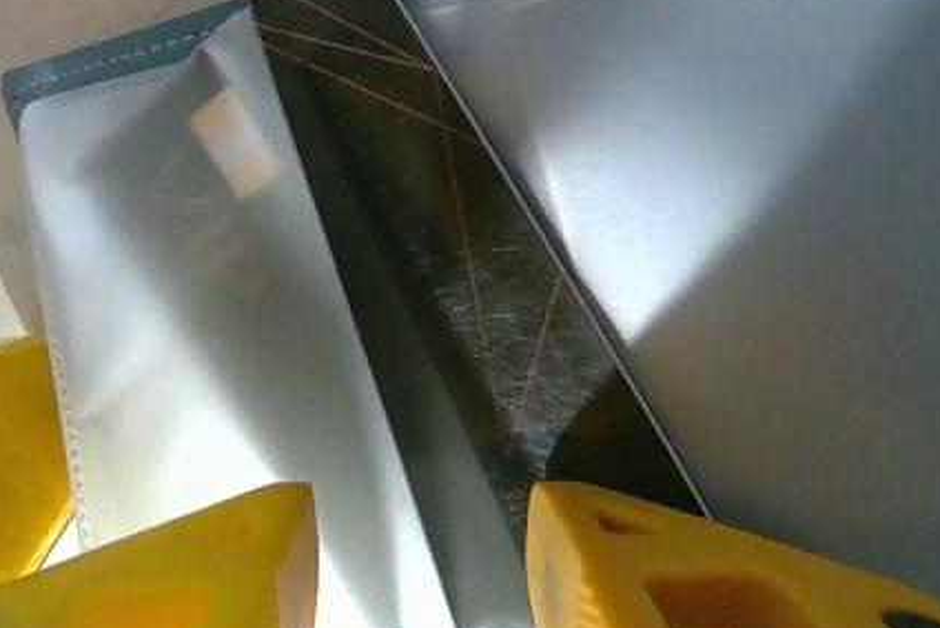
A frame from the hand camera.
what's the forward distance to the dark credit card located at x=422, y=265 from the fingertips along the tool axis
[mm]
8 mm

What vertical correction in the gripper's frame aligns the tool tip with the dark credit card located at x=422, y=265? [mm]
up: 28 mm

